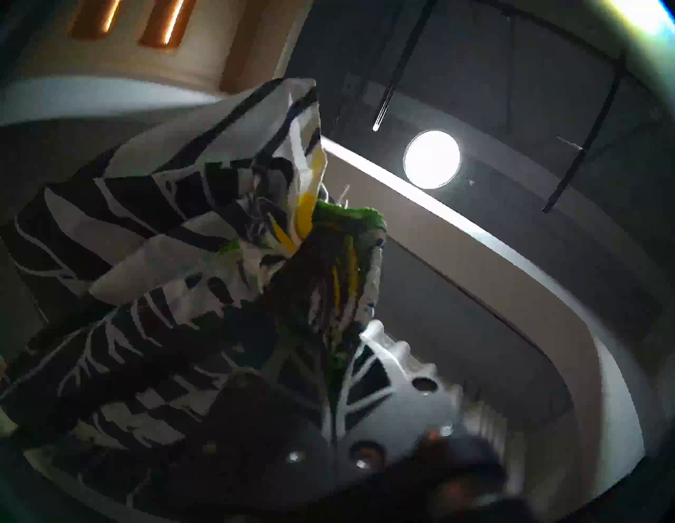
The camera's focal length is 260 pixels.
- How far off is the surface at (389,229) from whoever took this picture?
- 4.0 feet.
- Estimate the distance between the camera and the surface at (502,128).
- 9.0 feet.
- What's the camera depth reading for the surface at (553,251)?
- 9.3 feet.
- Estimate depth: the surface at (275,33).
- 6.0 feet.
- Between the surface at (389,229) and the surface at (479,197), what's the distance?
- 8.7 feet.
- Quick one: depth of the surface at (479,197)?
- 10.5 feet.
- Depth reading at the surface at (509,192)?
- 9.8 feet.
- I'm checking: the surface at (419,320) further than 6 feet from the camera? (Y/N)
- Y.
